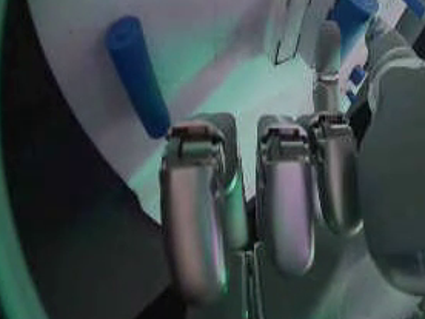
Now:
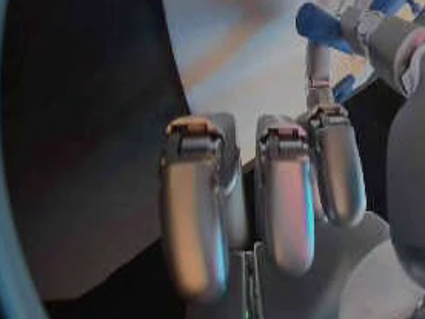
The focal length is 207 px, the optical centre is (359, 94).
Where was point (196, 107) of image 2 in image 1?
[143, 180]
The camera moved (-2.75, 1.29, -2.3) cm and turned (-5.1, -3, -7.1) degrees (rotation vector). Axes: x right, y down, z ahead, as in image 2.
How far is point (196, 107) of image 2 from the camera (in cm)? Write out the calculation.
Same point in image 1: (143, 180)
Lens distortion: too large to triangulate
Estimated depth ≈ 12.3 cm
